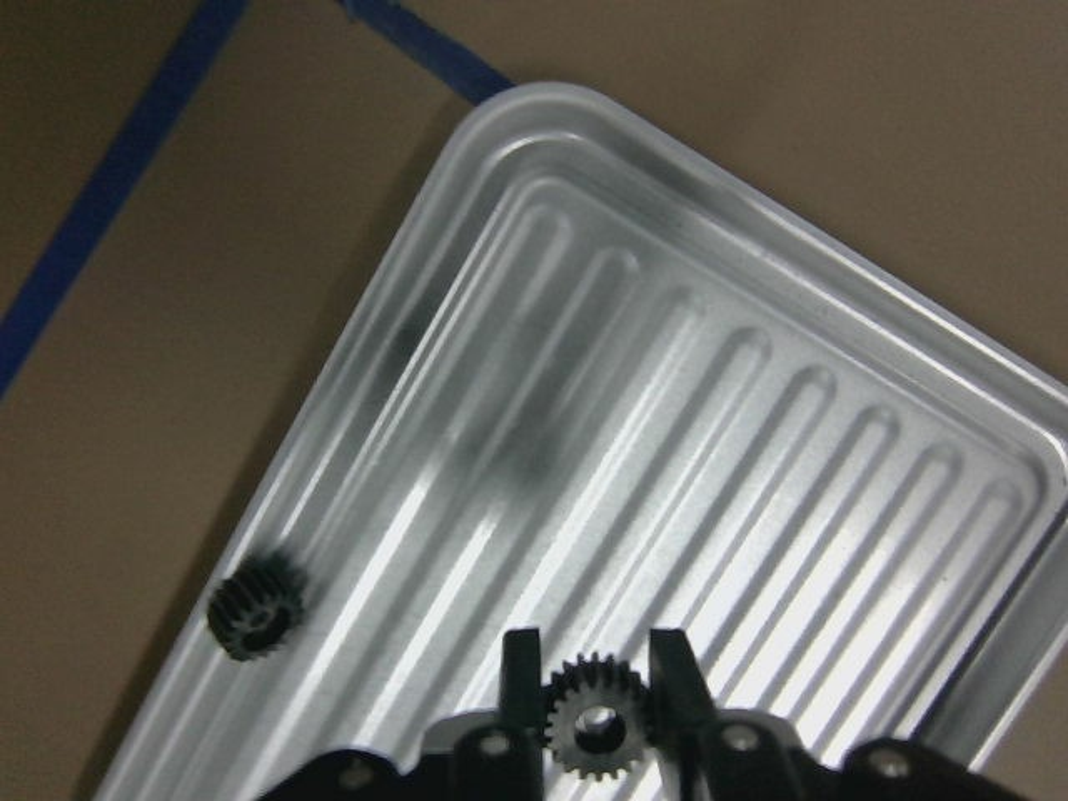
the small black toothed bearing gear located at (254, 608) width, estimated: 0.026 m
